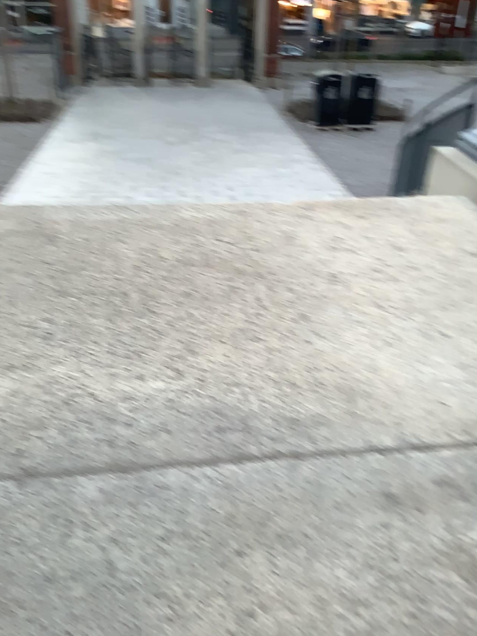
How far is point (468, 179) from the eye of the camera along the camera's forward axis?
4.32 metres

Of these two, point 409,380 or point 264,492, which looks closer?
point 264,492

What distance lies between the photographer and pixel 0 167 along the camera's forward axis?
446 cm

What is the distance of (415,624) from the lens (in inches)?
59.0

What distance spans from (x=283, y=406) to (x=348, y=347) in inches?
19.6

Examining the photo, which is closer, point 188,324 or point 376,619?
point 376,619

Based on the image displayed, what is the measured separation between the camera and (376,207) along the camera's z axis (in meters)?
3.97

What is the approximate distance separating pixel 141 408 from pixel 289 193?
2.39 metres

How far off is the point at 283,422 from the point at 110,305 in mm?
1114

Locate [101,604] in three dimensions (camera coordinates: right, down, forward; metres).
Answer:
(-0.35, 0.73, 1.53)

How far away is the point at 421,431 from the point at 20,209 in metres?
2.86

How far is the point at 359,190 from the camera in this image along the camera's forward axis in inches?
172

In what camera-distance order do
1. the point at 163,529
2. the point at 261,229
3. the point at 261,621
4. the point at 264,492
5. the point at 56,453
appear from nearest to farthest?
the point at 261,621 → the point at 163,529 → the point at 264,492 → the point at 56,453 → the point at 261,229

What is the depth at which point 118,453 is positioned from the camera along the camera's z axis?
1.97m

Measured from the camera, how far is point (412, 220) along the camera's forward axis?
3.78m

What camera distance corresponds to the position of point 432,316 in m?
2.76

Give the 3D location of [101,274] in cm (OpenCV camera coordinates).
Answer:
(-71, -23, 307)

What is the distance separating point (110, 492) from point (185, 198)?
8.42 ft

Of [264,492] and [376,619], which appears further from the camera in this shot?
[264,492]

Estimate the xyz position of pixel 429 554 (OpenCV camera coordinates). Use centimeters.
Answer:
(53, 66, 167)

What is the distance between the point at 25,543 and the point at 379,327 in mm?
1690

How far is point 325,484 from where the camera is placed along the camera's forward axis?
6.17ft

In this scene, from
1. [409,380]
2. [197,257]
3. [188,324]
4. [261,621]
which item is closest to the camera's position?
[261,621]
